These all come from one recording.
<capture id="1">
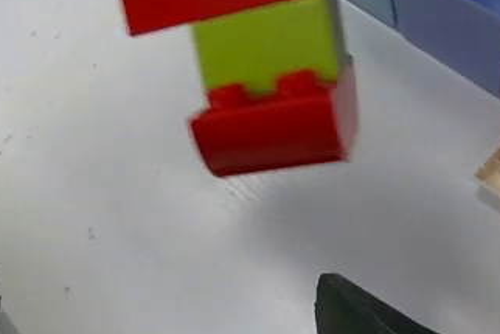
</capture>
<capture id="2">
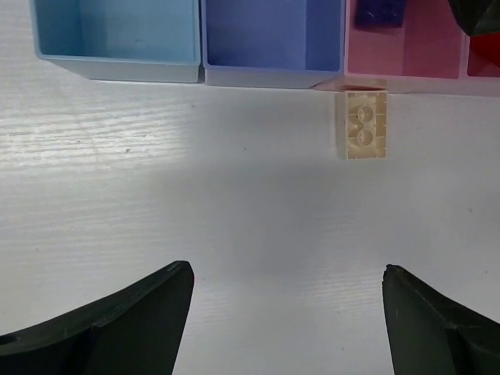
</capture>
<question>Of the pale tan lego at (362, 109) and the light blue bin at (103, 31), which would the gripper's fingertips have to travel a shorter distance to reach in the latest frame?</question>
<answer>pale tan lego</answer>
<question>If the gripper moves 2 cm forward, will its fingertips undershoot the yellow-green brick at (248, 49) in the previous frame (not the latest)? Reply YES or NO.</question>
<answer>YES.</answer>
